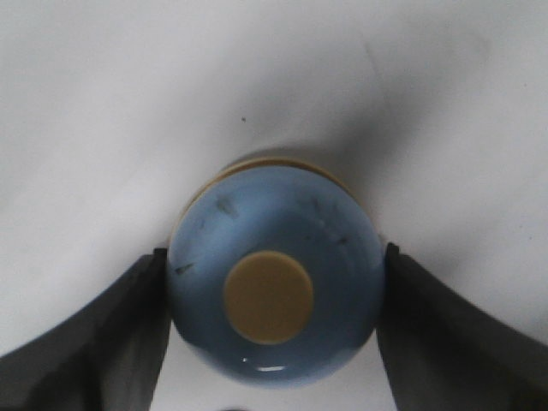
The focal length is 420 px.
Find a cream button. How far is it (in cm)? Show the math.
Position in the image: (267, 296)
Endpoints: (268, 251), (268, 344)
Apparent span = 344 − 251 = 93 px
Actual span ≈ 2.0 cm
Depth = focal length × actual span ÷ apparent span = 420 × 2.0 ÷ 93 = 9.0 cm
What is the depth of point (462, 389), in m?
0.07
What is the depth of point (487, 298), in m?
0.13
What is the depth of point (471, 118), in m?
0.13
